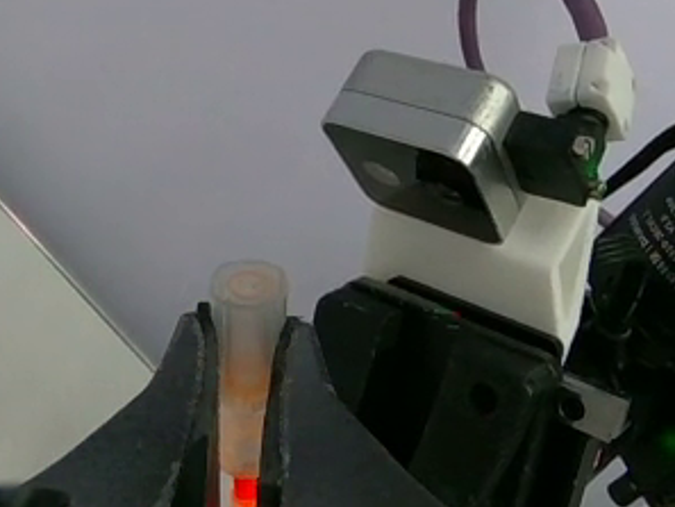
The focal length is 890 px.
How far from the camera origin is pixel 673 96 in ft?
2.34

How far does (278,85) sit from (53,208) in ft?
0.79

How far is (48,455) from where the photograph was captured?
613mm

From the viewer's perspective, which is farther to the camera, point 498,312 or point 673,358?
point 673,358

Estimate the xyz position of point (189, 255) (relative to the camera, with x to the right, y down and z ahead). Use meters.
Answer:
(-0.135, 0.002, 0.807)

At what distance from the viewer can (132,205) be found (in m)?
0.80

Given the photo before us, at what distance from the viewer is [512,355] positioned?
20.4cm

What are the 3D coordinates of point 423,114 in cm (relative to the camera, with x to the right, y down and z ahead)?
(1.9, -3.1, 19.8)

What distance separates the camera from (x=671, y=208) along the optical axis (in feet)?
0.85

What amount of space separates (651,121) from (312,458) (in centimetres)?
69.6

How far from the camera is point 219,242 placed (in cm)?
79.9

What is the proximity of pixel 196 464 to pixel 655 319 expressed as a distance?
0.21 meters

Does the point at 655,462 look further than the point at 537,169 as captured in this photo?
Yes

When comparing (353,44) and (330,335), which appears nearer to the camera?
(330,335)

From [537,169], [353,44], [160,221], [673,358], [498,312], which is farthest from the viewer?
[160,221]

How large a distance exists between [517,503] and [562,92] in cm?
9.5

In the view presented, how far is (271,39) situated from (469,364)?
1.875 feet

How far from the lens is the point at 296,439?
0.09 metres

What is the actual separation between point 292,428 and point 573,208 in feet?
0.45

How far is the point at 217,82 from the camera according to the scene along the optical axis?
2.454 feet

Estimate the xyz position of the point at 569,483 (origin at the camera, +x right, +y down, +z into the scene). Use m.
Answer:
(0.056, 0.056, 0.220)

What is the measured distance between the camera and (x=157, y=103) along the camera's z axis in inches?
29.90

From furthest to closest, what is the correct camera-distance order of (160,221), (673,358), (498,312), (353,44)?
(160,221) → (353,44) → (673,358) → (498,312)
